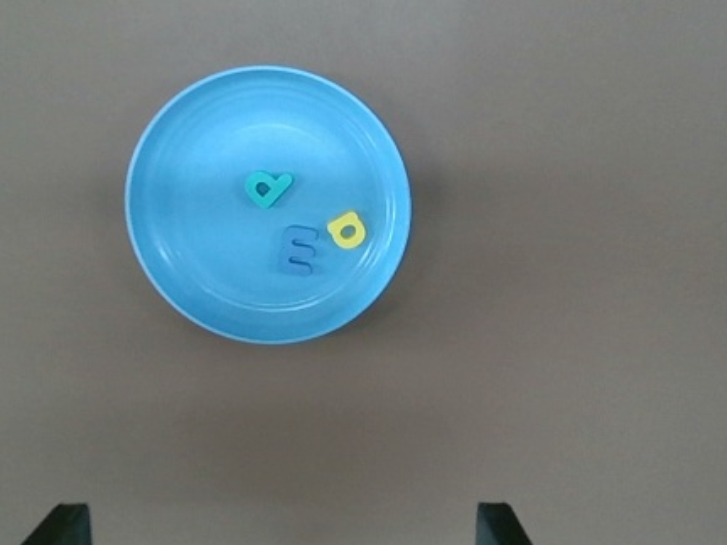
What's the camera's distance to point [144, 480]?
54.1 centimeters
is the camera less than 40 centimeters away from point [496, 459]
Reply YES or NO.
NO
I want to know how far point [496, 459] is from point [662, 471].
14.5 centimeters
